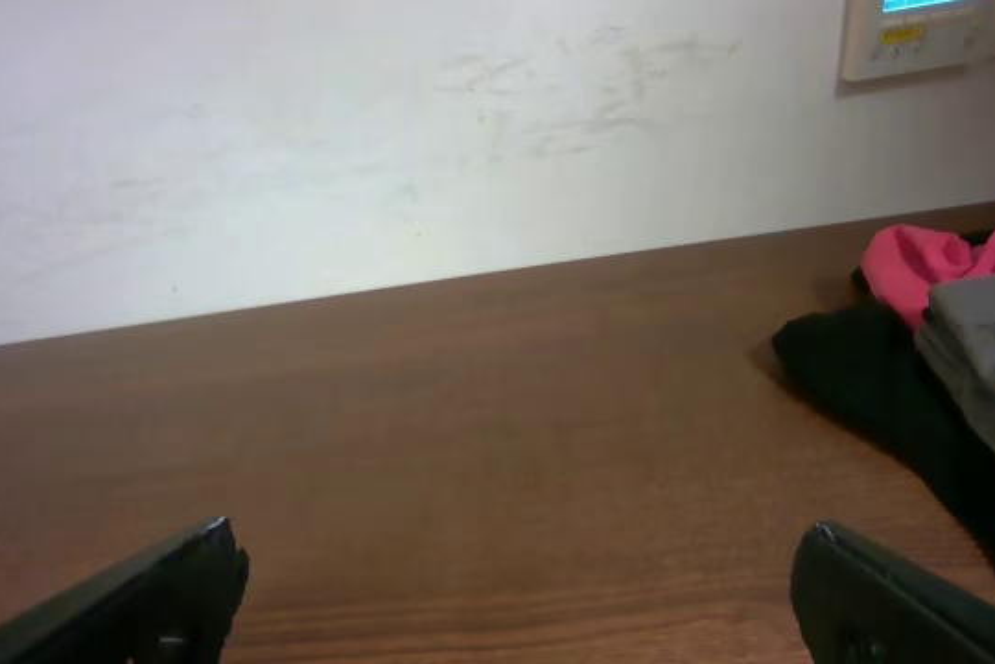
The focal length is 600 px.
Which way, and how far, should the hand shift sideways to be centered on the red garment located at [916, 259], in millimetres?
The lateral move that lines the hand up with the red garment located at [916, 259] is 282 mm right.
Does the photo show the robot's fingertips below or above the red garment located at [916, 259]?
The robot's fingertips appear below the red garment located at [916, 259] in the photo.
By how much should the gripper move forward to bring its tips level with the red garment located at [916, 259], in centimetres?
Only counting the approach direction, the red garment located at [916, 259] is forward of the fingertip plane by 33.5 cm.
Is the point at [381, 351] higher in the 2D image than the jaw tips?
Yes.
